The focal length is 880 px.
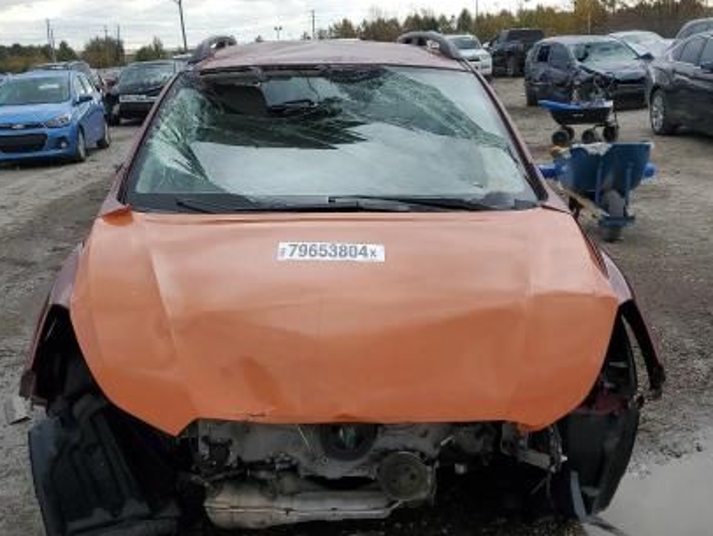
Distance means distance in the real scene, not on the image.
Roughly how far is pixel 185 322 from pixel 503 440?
1124 mm

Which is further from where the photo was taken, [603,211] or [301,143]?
[603,211]

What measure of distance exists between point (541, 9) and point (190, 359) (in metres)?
66.0

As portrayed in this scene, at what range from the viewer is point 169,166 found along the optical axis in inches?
146

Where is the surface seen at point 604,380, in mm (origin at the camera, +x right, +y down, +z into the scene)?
(874, 398, 3162)

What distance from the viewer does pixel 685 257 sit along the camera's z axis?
24.6 ft

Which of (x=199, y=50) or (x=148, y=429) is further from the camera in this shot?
(x=199, y=50)

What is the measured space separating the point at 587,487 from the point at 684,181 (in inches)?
349

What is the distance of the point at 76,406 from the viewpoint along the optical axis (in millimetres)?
2989

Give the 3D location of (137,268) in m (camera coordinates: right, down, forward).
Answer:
(-0.74, 0.00, 2.94)

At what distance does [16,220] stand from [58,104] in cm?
586

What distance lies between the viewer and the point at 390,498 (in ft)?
9.18

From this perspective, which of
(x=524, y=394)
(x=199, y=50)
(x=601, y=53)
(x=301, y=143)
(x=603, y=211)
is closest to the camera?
(x=524, y=394)

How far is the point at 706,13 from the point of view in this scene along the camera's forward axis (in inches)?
2063

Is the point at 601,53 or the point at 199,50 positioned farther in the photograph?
the point at 601,53

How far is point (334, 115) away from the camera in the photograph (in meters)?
4.01

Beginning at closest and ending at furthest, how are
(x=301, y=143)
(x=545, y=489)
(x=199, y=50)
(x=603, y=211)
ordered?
(x=545, y=489) → (x=301, y=143) → (x=199, y=50) → (x=603, y=211)

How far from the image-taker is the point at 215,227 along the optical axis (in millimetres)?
3207

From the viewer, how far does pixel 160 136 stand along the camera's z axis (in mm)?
3944

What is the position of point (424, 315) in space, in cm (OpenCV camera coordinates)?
(21, 15, 271)

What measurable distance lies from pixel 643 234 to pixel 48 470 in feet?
21.9

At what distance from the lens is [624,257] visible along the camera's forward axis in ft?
24.8

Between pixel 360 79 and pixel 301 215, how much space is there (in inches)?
46.6
